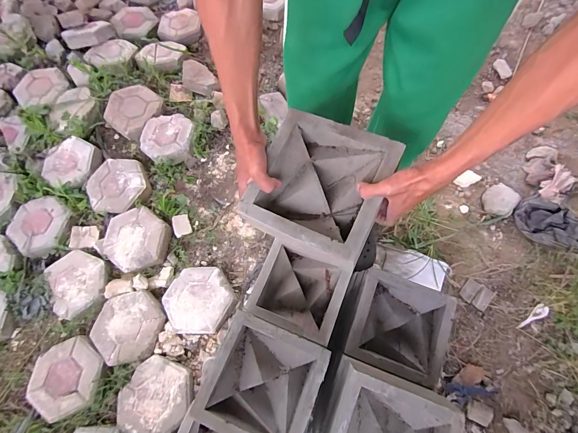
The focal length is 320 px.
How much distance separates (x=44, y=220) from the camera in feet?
3.451

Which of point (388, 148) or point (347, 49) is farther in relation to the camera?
point (347, 49)

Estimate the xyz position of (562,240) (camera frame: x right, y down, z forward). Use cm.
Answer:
(82.7, 7.1, 97.5)

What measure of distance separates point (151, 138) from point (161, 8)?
2.676 ft

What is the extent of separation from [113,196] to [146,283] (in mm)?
319

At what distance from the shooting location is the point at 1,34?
133.5 centimetres

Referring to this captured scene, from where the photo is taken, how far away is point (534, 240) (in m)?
1.015

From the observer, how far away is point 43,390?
86.4 cm

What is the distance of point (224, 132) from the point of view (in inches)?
46.94

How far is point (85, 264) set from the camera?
3.244ft

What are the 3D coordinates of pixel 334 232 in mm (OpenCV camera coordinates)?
(69, 24, 483)

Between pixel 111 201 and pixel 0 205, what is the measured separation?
37.1cm

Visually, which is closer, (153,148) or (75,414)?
(75,414)

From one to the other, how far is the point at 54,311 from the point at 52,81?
2.984 feet

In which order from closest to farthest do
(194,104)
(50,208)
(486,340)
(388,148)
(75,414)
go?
(388,148) → (75,414) → (486,340) → (50,208) → (194,104)

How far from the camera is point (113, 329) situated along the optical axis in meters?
0.930

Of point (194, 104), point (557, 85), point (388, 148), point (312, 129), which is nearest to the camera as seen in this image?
point (557, 85)

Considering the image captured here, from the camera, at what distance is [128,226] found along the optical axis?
1.037m

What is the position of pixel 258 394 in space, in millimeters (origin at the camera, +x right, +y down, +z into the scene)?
(-59, 340, 616)

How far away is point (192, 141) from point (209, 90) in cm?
25.5

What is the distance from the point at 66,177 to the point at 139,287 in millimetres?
478

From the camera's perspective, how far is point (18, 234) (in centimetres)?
103.6

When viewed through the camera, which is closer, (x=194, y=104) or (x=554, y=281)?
(x=554, y=281)
